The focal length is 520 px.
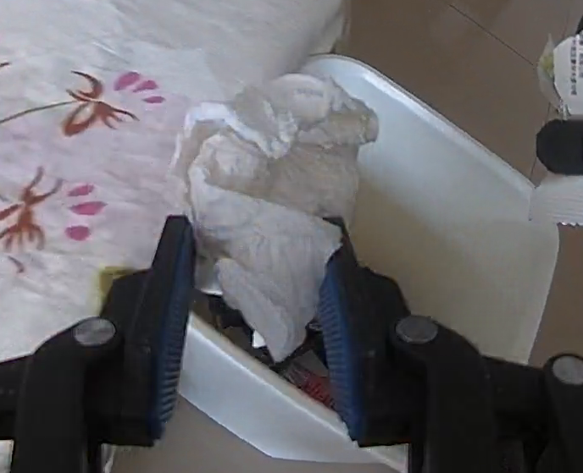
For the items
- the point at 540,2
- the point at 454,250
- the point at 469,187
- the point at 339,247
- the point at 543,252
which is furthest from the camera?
the point at 540,2

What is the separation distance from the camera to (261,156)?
0.12m

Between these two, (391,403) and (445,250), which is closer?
(391,403)

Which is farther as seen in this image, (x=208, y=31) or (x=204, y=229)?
(x=208, y=31)

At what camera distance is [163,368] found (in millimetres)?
81

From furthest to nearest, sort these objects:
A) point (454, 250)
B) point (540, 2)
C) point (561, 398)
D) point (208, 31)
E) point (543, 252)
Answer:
point (540, 2) → point (454, 250) → point (543, 252) → point (208, 31) → point (561, 398)

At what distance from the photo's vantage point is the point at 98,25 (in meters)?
0.23

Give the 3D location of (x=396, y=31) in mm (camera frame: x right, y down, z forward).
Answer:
(181, -335, 809)

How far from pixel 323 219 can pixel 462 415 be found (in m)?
0.06

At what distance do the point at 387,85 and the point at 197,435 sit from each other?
1.134 ft

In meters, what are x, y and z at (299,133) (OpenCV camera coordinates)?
(0.002, -0.024, 0.120)

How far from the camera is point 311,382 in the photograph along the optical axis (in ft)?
1.43

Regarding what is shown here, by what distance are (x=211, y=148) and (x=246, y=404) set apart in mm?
244

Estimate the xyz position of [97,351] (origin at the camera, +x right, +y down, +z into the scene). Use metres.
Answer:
(-0.029, 0.019, 0.077)

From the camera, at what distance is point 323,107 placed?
0.405 feet

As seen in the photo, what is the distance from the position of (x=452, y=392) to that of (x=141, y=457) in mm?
431

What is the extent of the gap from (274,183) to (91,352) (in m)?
0.06

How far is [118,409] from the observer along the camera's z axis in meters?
0.07

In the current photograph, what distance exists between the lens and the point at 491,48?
2.892ft

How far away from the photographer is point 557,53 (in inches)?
6.14

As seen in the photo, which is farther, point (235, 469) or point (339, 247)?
point (235, 469)

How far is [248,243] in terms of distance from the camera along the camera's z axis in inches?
4.51

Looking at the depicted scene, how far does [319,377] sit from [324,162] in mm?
350
